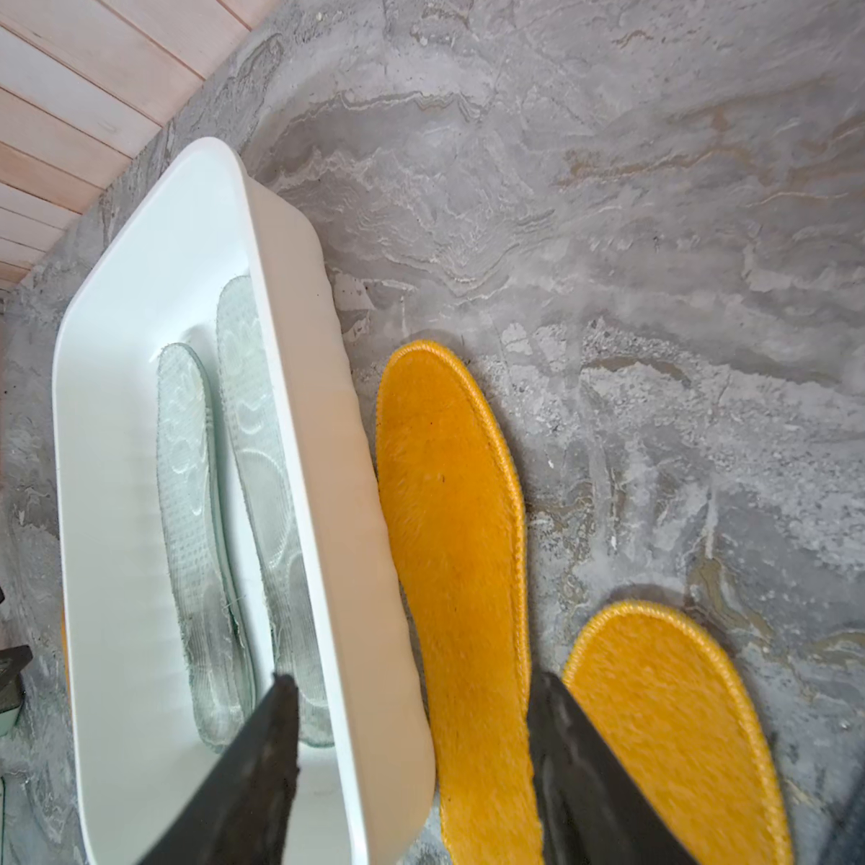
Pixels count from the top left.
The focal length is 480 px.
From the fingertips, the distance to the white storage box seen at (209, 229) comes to twelve inches.
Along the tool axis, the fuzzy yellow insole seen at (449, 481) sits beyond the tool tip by five inches.
